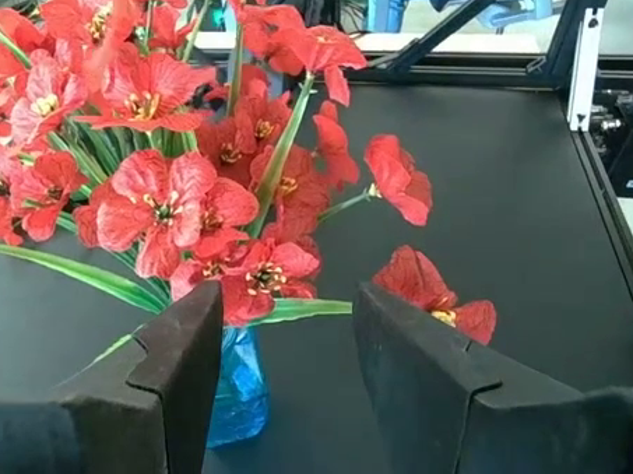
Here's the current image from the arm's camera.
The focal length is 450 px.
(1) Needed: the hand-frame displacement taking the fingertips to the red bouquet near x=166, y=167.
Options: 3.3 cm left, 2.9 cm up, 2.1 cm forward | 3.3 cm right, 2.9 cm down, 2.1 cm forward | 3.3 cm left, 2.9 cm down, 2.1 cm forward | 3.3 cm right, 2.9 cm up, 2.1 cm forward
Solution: 3.3 cm left, 2.9 cm up, 2.1 cm forward
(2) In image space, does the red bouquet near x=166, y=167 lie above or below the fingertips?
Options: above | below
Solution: above
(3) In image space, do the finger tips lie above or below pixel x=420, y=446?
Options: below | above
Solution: above
